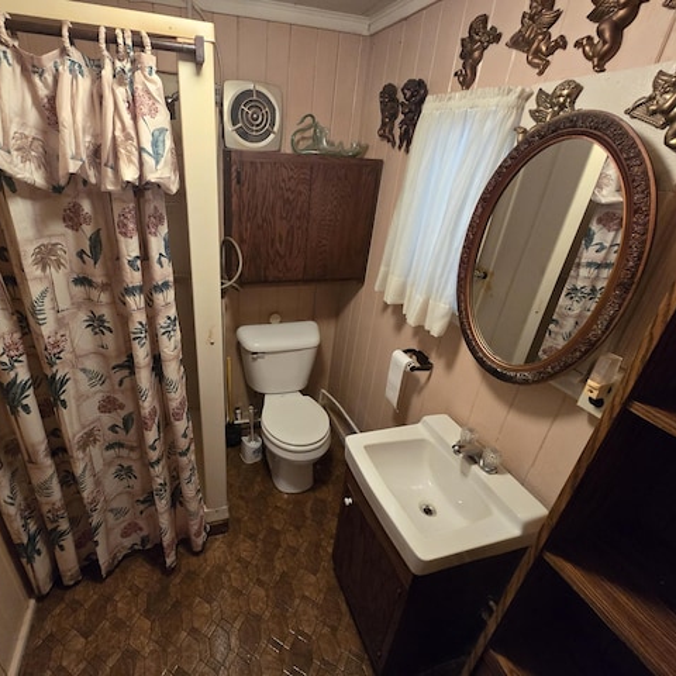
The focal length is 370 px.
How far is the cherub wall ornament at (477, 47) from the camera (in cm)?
120.4
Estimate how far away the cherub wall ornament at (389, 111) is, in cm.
166.8
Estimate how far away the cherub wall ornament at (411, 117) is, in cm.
151.8
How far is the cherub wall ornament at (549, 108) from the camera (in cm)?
97.7
